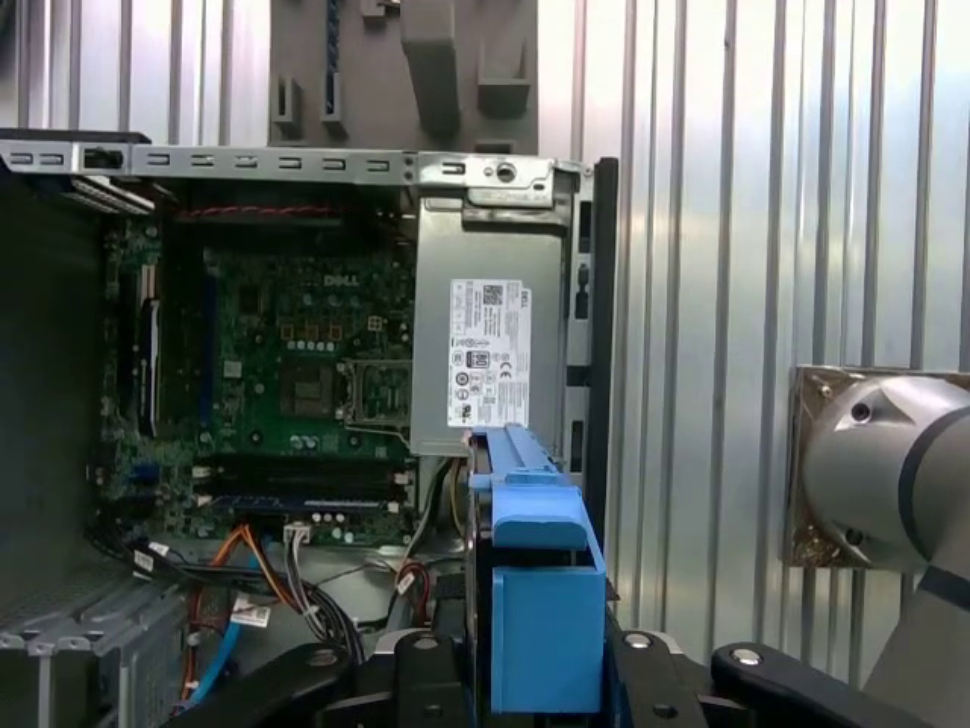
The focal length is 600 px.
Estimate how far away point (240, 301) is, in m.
0.454
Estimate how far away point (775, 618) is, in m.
0.480
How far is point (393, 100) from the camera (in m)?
0.467
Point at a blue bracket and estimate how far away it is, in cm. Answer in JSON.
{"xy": [547, 607], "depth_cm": 11.0}
